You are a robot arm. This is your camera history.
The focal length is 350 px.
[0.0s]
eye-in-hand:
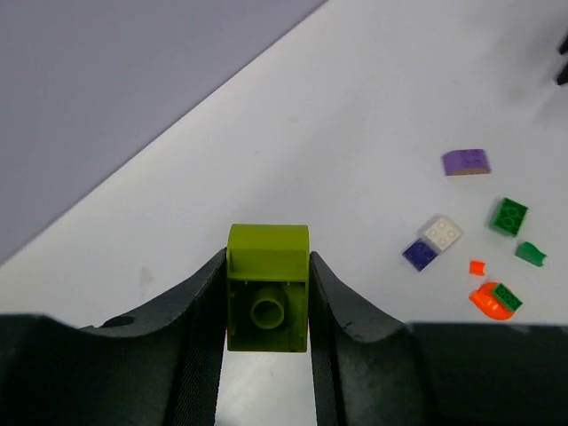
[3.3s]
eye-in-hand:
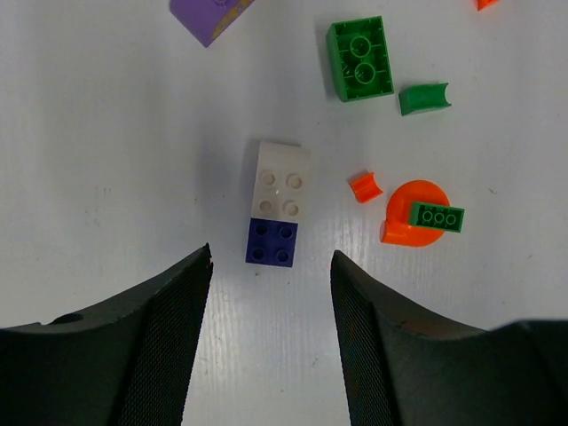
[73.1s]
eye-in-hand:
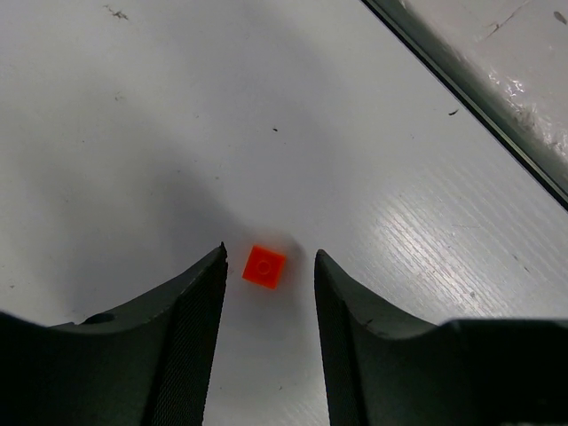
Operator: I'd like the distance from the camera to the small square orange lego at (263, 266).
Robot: I'd say 16.0 cm.
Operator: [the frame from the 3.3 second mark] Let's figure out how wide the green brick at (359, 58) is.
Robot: It measures about 3.5 cm.
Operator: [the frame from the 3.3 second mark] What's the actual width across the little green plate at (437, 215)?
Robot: About 1.7 cm.
